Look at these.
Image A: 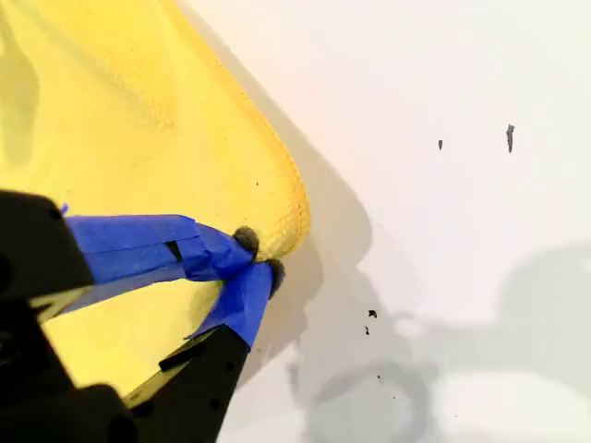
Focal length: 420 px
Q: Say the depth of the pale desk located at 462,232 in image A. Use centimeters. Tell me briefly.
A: It's 15.3 cm away.
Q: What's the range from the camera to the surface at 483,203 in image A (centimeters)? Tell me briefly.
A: It's about 14.8 cm away.
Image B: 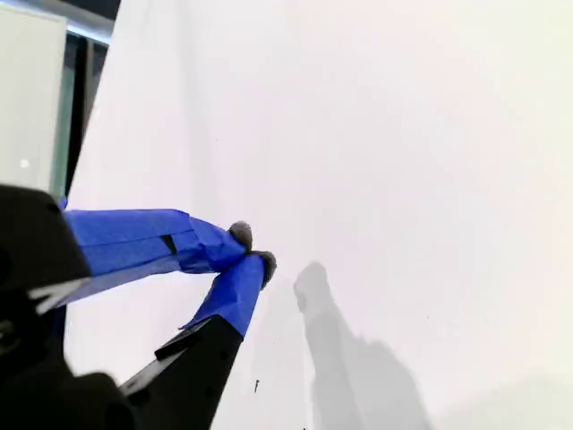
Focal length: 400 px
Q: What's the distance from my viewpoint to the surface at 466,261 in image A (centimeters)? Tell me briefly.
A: The surface at 466,261 in image A sits about 15.4 cm away.
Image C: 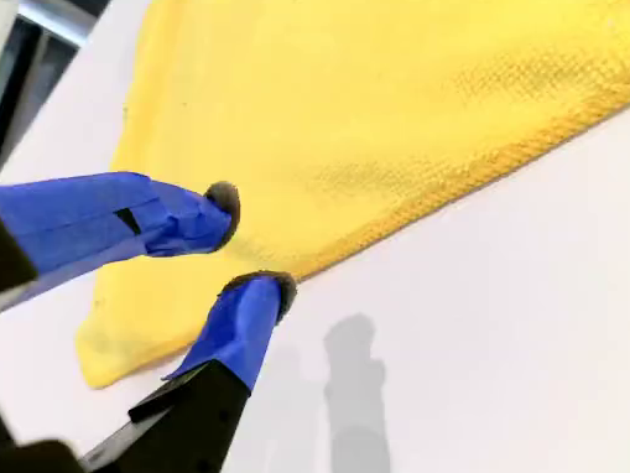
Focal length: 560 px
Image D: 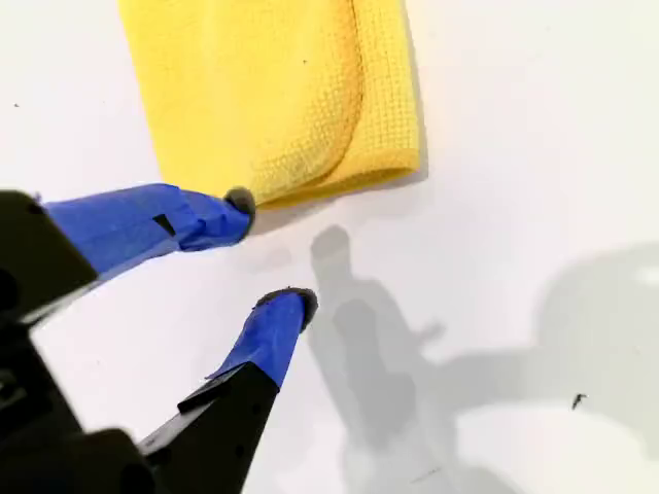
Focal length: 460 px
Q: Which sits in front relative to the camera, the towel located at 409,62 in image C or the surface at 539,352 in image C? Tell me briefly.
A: The surface at 539,352 in image C is the nearer one.
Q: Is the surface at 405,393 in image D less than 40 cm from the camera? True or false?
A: True
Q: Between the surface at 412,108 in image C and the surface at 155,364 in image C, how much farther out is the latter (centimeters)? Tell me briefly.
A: My estimate is 6.3 cm.
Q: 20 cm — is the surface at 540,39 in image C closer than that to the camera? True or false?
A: True
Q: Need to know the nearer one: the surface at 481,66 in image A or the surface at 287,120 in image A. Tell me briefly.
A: The surface at 481,66 in image A is closest.
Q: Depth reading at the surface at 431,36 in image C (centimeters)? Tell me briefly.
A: About 15.1 cm.
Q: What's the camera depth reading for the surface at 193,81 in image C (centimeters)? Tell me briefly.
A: The camera is 24.2 cm from the surface at 193,81 in image C.
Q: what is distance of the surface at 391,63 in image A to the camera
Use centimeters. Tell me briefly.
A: Looks like 15.3 cm.
